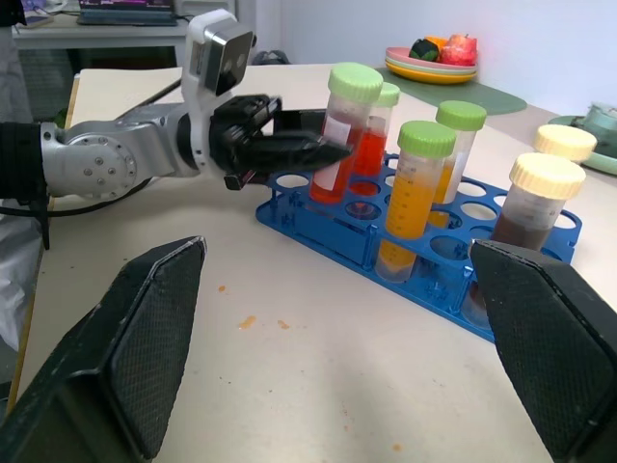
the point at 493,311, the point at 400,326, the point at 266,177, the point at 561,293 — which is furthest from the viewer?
the point at 266,177

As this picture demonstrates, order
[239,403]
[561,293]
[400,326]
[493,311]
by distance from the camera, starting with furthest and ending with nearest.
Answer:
[400,326]
[239,403]
[493,311]
[561,293]

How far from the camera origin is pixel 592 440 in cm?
6.1

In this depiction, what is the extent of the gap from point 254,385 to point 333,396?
1.75 inches

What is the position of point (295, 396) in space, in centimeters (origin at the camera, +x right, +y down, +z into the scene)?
(-0.5, 9.3, 20.9)

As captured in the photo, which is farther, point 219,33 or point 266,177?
point 266,177

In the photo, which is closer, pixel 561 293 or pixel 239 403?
pixel 561 293

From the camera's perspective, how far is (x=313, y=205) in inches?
11.49

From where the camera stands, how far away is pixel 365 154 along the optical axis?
1.061 feet

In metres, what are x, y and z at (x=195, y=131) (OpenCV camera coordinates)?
(-0.079, -0.070, 0.275)

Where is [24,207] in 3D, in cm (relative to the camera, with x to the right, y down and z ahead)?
(-23.7, -1.7, 31.8)

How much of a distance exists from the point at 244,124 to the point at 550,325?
0.243 metres

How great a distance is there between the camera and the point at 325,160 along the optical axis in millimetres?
267

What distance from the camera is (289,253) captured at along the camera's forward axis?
309 millimetres

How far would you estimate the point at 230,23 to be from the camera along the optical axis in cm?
25.2

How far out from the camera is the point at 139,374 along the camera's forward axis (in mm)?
62

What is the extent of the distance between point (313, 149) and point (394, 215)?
7.1 centimetres

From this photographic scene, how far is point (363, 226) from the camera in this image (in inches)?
10.62

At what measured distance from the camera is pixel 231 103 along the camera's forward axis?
285mm

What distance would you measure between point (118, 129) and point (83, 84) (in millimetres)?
479

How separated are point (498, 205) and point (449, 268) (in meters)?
0.105

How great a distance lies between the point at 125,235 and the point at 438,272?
0.245m

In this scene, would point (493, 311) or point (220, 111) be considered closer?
point (493, 311)
